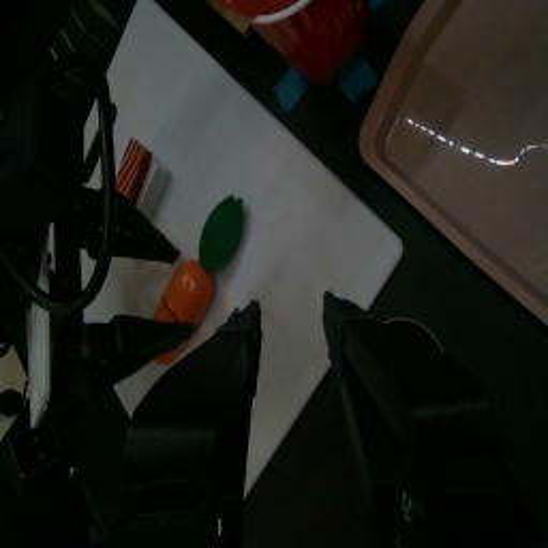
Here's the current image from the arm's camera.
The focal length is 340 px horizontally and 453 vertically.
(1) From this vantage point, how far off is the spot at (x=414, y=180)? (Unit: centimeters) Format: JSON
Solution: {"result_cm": 25.4}
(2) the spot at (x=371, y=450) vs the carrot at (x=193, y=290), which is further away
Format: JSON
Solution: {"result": "carrot at (x=193, y=290)"}
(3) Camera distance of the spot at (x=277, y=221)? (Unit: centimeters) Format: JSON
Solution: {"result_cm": 29.9}
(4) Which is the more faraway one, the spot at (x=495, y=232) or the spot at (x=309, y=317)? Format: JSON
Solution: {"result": "spot at (x=309, y=317)"}
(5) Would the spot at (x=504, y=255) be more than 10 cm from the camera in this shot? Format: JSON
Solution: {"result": true}
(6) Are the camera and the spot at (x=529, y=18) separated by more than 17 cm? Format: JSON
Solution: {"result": true}
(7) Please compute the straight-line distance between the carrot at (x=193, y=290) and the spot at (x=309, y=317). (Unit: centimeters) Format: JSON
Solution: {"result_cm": 10.1}
